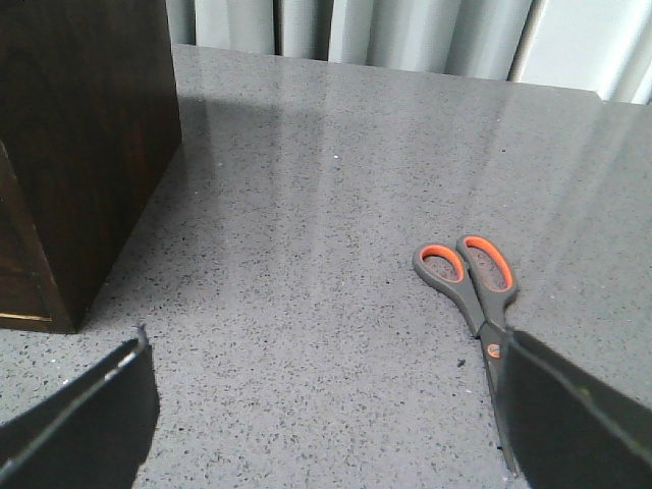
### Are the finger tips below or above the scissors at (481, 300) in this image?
Below.

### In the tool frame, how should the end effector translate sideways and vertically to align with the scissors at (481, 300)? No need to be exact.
12 cm right / 11 cm down.

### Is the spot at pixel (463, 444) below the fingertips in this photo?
Yes.

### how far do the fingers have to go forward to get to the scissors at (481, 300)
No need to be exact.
23 cm.

